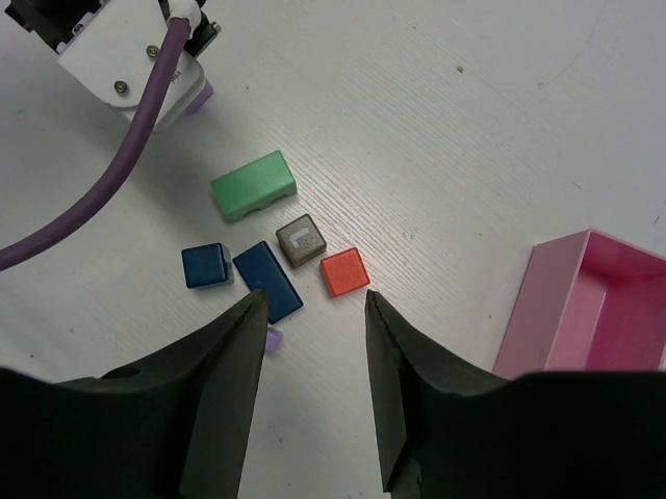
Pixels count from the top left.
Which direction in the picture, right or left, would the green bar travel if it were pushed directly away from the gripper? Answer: Left.
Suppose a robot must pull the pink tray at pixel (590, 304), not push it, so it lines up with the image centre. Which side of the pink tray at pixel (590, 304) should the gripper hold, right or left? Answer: Left.
